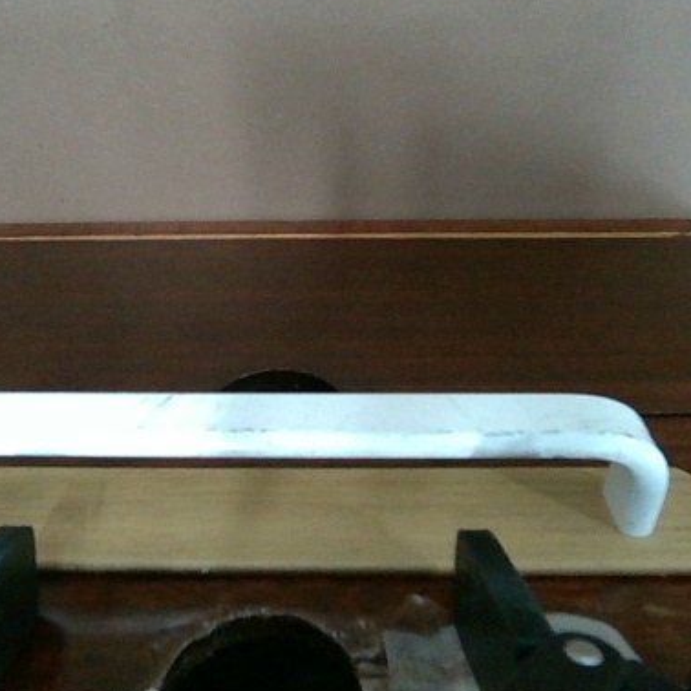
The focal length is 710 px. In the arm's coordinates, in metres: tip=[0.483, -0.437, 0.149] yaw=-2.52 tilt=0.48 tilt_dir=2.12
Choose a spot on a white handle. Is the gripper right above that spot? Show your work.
White handle: at (278, 435)
Going straight down, the gripper lands at: (275, 242)
Error right in the picture ≈ 0.009 m
Error up in the picture ≈ 0.044 m (measured parallel to the ground, though from here the point appears below the landing spot)
Picture right, in the arm's axes = (cos(yaw), sin(yaw)) = (cos(-2.52), sin(-2.52)) = (-0.813, -0.582)
Picture up, in the arm's axes = (-sin(yaw), cos(yaw)) = (0.582, -0.813)
Move = error right × picture right + error up × picture up = 0.009 × (-0.813, -0.582) + 0.044 × (0.582, -0.813) = (0.018, -0.041) m
Goal = tip + move = (0.483, -0.437) + (0.018, -0.041) = (0.501, -0.478) m
Distance to move = √(0.018² + (-0.041)²) = 0.045 m
Lined up (within 0.02 m)? 0.045 ≥ 0.02, so no
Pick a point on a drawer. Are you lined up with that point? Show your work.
Drawer: at (284, 350)
Going straight down, the gripper lands at: (275, 242)
Error right in the picture ≈ 0.006 m
Error up in the picture ≈ 0.009 m (measured parallel to the ground, though from here the point appears below the landing spot)
Picture right, in the arm's axes = (cos(yaw), sin(yaw)) = (cos(-2.52), sin(-2.52)) = (-0.813, -0.582)
Picture up, in the arm's axes = (-sin(yaw), cos(yaw)) = (0.582, -0.813)
Move = error right × picture right + error up × picture up = 0.006 × (-0.813, -0.582) + 0.009 × (0.582, -0.813) = (0.000, -0.011) m
Goal = tip + move = (0.483, -0.437) + (0.000, -0.011) = (0.483, -0.448) m
Distance to move = √(0.000² + (-0.011)²) = 0.011 m
Lined up (within 0.02 m)? 0.011 < 0.02, so yes
